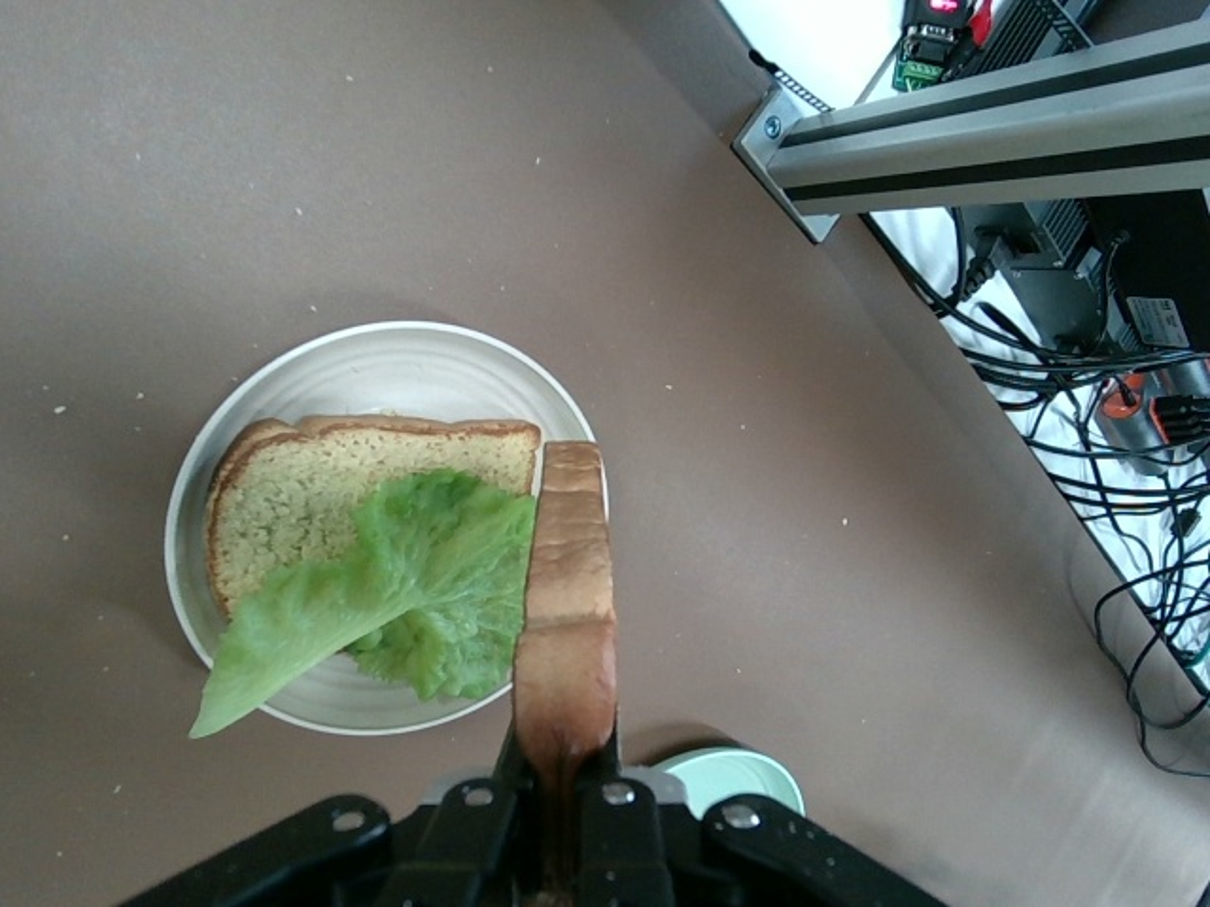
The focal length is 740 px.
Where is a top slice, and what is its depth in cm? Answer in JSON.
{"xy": [288, 490], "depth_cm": 30.9}
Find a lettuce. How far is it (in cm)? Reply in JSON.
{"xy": [422, 599], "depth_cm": 32.2}
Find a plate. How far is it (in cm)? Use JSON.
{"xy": [426, 369], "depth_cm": 33.9}
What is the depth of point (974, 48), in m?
0.440
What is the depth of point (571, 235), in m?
0.366
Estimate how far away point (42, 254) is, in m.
0.271
